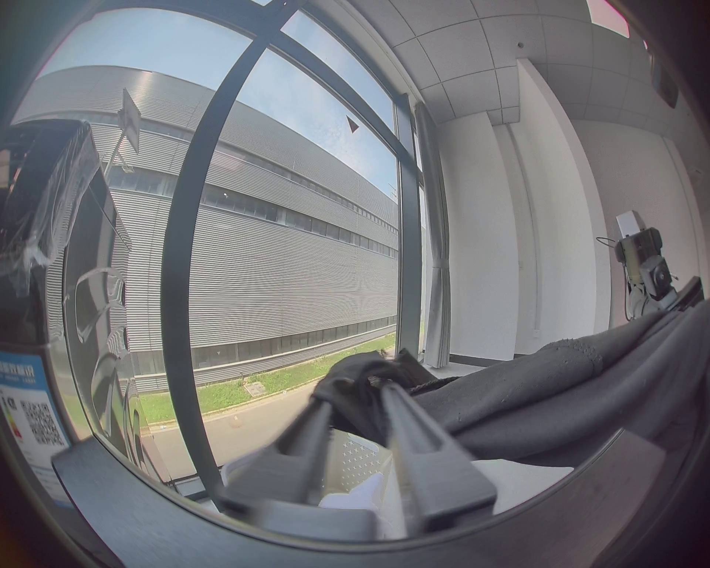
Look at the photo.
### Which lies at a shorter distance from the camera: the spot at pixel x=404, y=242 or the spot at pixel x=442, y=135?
The spot at pixel x=404, y=242.

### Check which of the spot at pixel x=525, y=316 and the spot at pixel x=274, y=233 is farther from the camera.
The spot at pixel x=525, y=316.

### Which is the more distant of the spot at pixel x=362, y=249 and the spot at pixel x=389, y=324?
The spot at pixel x=389, y=324.

